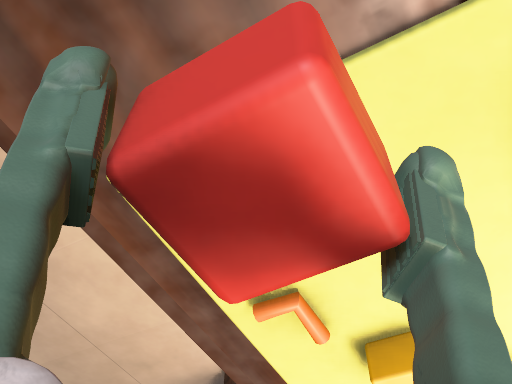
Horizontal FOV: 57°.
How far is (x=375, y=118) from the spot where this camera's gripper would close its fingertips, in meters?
0.176

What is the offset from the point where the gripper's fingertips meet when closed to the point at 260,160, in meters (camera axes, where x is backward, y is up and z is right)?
(0.042, -0.007, 0.000)

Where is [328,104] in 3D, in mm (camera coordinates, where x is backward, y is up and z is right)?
(-86, 16, 13)

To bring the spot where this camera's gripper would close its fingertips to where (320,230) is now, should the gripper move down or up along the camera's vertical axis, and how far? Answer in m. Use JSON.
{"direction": "down", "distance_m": 0.022}

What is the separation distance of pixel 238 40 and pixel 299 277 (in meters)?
0.057

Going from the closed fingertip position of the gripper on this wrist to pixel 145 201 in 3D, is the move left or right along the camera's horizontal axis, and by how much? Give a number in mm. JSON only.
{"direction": "left", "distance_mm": 24}

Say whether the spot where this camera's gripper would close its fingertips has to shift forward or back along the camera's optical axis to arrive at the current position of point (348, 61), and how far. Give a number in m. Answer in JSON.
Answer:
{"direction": "forward", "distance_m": 0.137}

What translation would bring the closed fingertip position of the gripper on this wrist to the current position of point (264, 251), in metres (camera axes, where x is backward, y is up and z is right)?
(0.027, -0.027, 0.001)

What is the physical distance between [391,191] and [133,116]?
0.060 metres

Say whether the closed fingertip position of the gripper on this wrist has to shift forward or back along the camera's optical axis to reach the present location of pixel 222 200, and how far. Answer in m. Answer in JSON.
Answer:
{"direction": "back", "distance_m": 0.035}

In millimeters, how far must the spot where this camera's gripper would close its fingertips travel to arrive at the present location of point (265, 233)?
37

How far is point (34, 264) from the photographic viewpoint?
0.240 ft

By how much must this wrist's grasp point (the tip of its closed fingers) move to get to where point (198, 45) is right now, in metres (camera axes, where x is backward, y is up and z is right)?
(-0.143, 0.072, -0.034)

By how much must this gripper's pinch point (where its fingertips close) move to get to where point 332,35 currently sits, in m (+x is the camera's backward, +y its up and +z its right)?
(-0.137, 0.076, 0.043)

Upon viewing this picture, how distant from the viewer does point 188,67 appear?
0.115 metres

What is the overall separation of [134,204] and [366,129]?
52 mm

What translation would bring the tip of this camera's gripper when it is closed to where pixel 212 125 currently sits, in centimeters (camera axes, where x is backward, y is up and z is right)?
(4.6, -0.1, -0.9)

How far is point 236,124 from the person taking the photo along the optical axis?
0.088 m

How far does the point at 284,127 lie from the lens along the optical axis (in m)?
0.089

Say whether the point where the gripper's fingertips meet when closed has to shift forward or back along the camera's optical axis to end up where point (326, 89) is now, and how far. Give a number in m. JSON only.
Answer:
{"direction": "back", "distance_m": 0.051}
